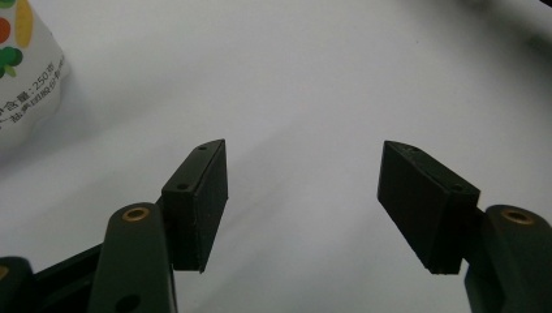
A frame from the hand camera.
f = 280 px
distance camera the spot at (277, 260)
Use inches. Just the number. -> 5.7
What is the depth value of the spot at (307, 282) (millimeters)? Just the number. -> 143
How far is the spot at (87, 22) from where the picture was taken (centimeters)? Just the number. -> 18.6
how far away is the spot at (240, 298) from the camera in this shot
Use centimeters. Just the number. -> 13.3
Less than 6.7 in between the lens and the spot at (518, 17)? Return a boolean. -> false
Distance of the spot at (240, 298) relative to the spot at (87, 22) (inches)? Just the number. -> 7.8
